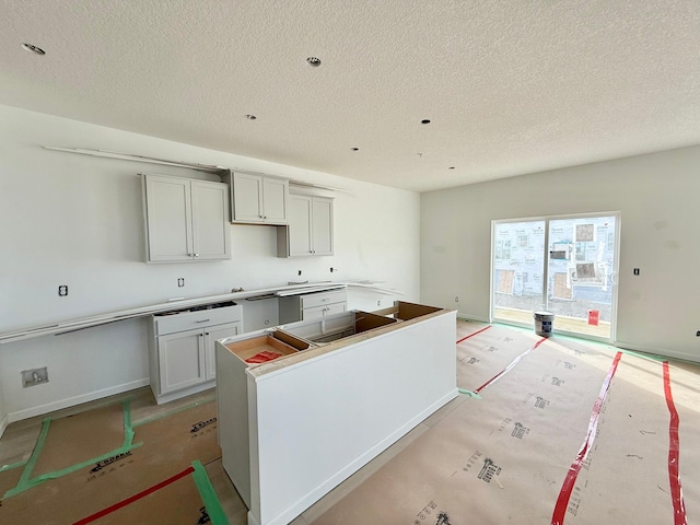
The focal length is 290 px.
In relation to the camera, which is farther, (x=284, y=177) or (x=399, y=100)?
(x=284, y=177)

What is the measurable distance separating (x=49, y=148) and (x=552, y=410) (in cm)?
530

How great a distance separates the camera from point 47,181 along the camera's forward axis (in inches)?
107

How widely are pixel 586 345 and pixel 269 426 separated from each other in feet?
16.3

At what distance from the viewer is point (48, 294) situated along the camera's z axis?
275 cm

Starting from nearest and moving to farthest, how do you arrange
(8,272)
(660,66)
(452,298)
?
(660,66), (8,272), (452,298)

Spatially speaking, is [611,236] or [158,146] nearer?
[158,146]

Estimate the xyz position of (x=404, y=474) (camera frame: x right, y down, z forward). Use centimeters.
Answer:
(38, 147, 203)

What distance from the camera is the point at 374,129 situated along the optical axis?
10.0 ft

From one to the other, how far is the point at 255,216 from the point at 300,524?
9.96ft

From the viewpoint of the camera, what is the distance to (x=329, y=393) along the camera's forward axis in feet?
6.14

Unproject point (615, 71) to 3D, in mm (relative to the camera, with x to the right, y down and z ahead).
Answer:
(1866, -1343, 2059)

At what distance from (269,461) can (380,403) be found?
91 cm

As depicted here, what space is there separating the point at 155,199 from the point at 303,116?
1.74m

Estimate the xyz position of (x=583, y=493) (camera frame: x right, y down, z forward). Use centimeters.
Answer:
(149, 148, 187)

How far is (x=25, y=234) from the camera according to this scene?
2.63m

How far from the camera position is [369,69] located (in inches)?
79.7

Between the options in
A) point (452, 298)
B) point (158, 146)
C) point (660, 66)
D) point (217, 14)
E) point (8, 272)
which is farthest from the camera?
point (452, 298)

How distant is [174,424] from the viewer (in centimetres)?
262

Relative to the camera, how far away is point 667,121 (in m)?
2.96

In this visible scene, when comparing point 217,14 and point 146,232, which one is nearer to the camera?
point 217,14

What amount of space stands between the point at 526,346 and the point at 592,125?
10.1 ft

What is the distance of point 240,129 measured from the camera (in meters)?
3.04
